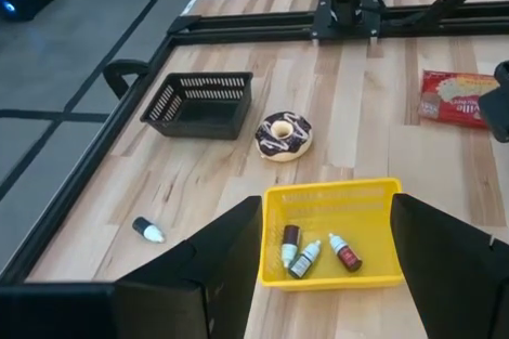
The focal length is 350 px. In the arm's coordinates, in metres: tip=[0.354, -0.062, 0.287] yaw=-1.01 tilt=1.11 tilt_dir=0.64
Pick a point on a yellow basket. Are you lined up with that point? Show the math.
Yellow basket: at (328, 233)
Going straight down, the gripper lands: below the picture
Error right in the picture ≈ -0.022 m
Error up in the picture ≈ 0.153 m
Picture right, in the arm's axes = (cos(yaw), sin(yaw)) = (cos(-1.01), sin(-1.01)) = (0.532, -0.847)
Picture up, in the arm's axes = (-sin(yaw), cos(yaw)) = (0.847, 0.532)
Move = error right * picture right + error up * picture up = -0.022 * (0.532, -0.847) + 0.153 * (0.847, 0.532) = (0.118, 0.100) m
Target = tip + move = (0.354, -0.062) + (0.118, 0.100) = (0.472, 0.038) m
Length of the move = sqrt(0.118^2 + 0.100^2) = 0.155 m
Lined up (within 0.02 m)? 0.155 >= 0.02, so no
